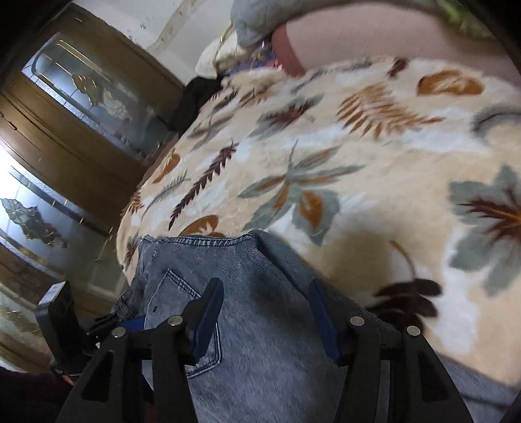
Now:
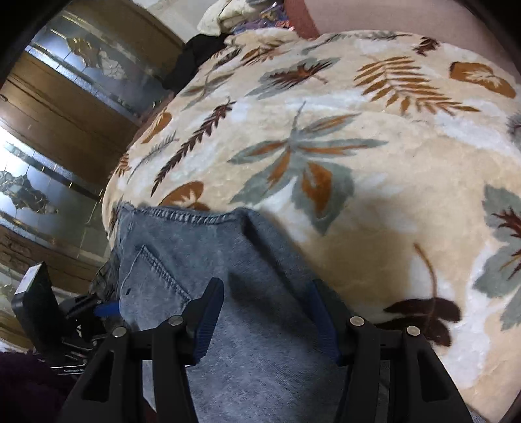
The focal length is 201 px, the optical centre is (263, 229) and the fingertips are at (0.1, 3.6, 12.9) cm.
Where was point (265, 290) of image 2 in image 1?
[276, 291]
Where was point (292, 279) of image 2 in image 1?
[298, 281]
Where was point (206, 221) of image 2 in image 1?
[226, 243]
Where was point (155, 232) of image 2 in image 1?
[180, 256]
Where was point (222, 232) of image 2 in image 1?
[240, 249]
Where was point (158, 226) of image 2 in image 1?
[182, 251]
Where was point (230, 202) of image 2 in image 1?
[243, 229]
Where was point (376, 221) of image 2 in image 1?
[359, 229]
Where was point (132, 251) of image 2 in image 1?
[158, 274]
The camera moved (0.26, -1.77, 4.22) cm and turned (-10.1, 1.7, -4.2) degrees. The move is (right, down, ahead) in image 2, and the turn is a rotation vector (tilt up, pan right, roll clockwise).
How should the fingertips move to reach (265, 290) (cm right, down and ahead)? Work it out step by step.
In image 1: (276, 291)
Lens distortion: small
With the camera's turn undone = (276, 291) rotated by (10.1, -1.7, 4.2) degrees = (267, 254)
Shift in y = 254 - 290 = -36 px
Pixels from centre = 254 - 229 = 25 px
Depth = (focal length · move down - pixels from centre · move ahead) / shift = (201 · (-1.77) - 25 · 4.22) / (-36) = (-355.77 - 105.5) / (-36) = -461.27 / (-36) = 12.8 cm
Right of the camera = (x - centre x) · depth / focal length = (265 - 263) · 12.8 / 201 = 0.1 cm
Down from the camera = (y - centre y) · depth / focal length = (290 - 229) · 12.8 / 201 = 3.9 cm
From the fingertips = (right, down, depth) - fingertips = (0.1, 3.9, 12.8) - (0.1, 3.6, 12.9) = (0.0, 0.3, -0.1) cm
Would closing now pinch that exact spot? yes
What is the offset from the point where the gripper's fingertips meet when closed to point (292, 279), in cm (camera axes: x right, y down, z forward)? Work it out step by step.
In image 1: (298, 281)
Lens distortion: small
With the camera's turn undone = (298, 281) rotated by (10.1, -1.7, 4.2) degrees = (288, 246)
Shift in y = 246 - 279 = -33 px
Pixels from centre = 246 - 229 = 17 px
Depth = (focal length · move down - pixels from centre · move ahead) / shift = (201 · (-1.77) - 17 · 4.22) / (-33) = (-355.77 - 71.74) / (-33) = -427.51 / (-33) = 13.0 cm
Right of the camera ≈ 1.9 cm
Down from the camera ≈ 3.4 cm
From the fingertips = (right, down, depth) - fingertips = (1.9, 3.4, 13.0) - (0.1, 3.6, 12.9) = (1.8, -0.2, 0.1) cm
Would closing now pinch that exact spot? yes
